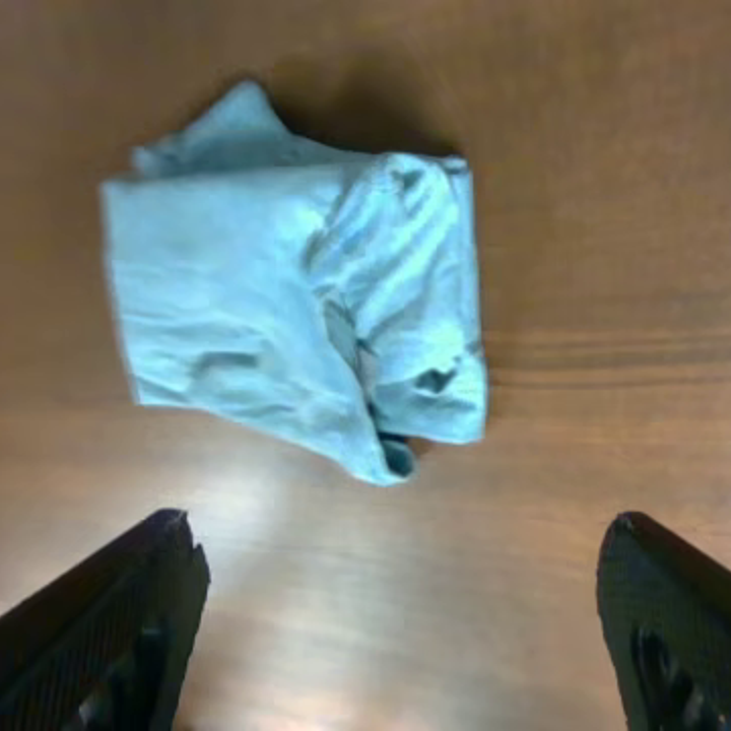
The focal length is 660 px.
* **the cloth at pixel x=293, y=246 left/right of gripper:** left
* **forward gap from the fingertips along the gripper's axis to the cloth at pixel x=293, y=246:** 8.6 in
